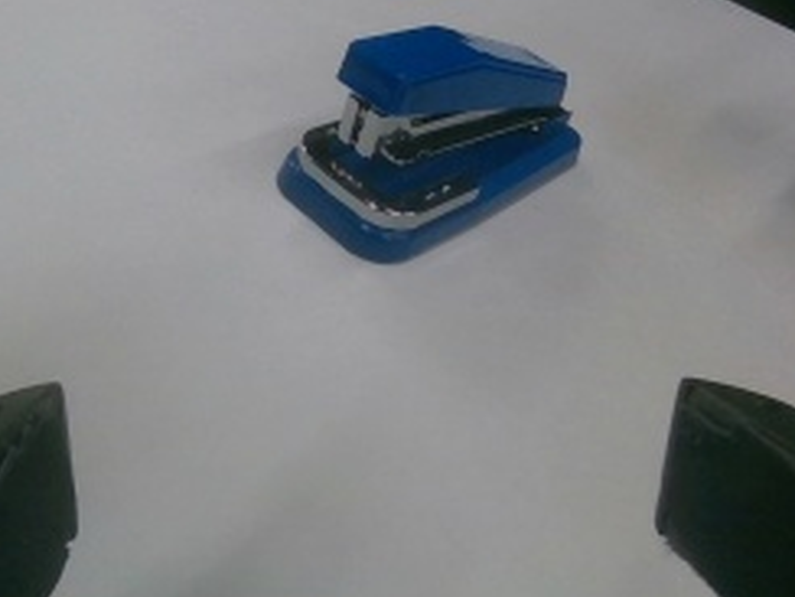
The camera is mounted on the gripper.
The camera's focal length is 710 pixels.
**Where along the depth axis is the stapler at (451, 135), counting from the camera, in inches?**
9.5 in

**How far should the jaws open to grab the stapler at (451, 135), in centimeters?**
10.2 cm

